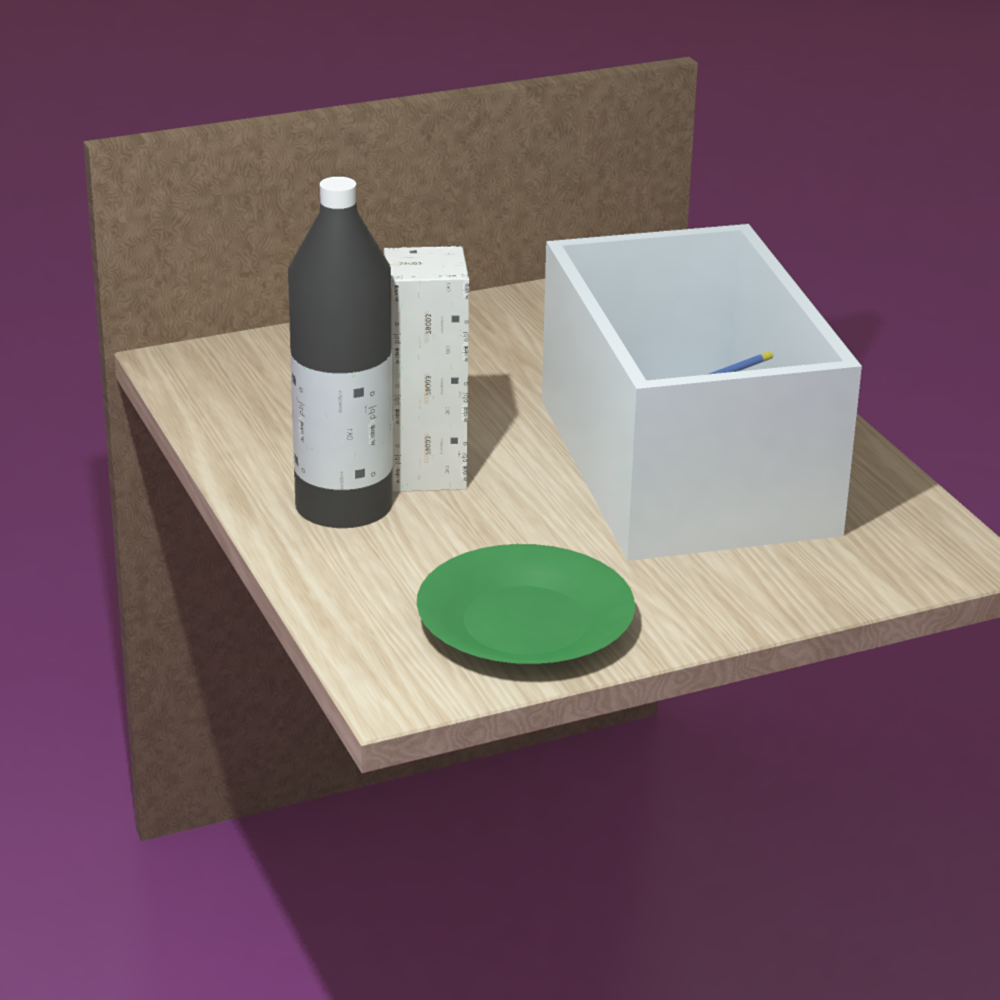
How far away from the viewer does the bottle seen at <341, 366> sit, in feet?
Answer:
Close to 6.7 feet.
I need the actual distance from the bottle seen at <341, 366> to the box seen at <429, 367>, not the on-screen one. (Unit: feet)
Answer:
~0.3 feet
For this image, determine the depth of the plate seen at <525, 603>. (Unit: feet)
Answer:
Estimated at 6.6 feet.
